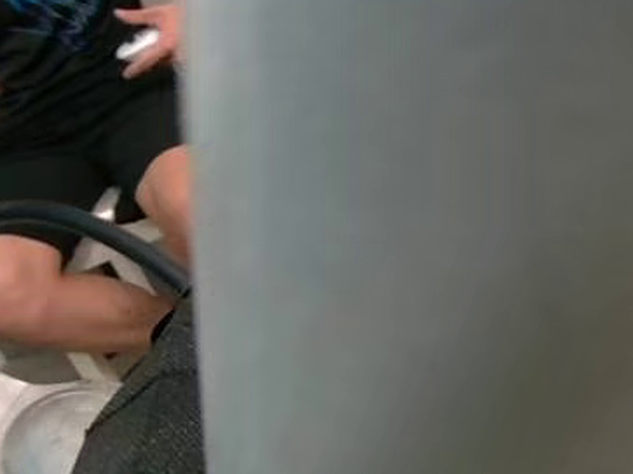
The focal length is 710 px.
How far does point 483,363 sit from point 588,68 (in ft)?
0.051

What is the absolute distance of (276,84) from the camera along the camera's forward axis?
3.2 centimetres

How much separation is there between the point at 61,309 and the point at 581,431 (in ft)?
3.021

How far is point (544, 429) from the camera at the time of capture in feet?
0.122

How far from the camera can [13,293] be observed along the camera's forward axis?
877 millimetres

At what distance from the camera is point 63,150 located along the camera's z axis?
1042 mm

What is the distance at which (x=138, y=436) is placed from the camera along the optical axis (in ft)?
0.217

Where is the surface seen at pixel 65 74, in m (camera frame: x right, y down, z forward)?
(-0.361, -0.235, 1.005)

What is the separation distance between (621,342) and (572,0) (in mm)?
17

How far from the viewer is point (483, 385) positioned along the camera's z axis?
0.120 feet

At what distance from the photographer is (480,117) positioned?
0.100 feet

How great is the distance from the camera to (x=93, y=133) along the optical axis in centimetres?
103.8

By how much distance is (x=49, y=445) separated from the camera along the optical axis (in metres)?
0.225

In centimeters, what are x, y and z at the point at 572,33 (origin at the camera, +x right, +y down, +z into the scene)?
(1.1, -0.8, 2.9)

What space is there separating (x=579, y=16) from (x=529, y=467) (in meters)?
0.024

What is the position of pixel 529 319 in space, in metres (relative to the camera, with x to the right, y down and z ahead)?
(0.010, 0.004, 0.034)
